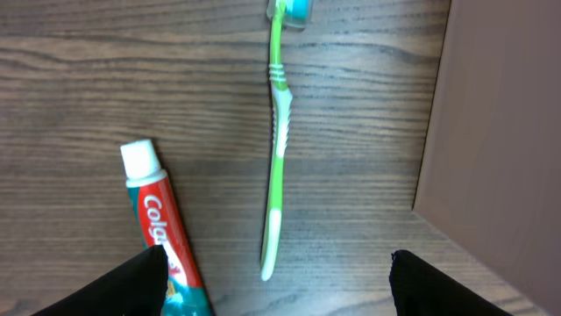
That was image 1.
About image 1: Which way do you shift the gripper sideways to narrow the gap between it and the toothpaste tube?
Left

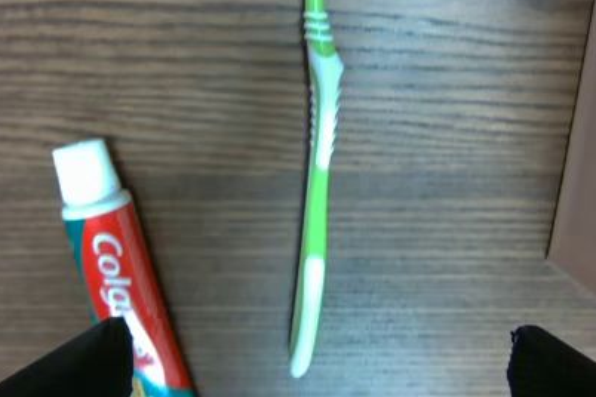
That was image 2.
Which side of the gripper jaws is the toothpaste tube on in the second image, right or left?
Left

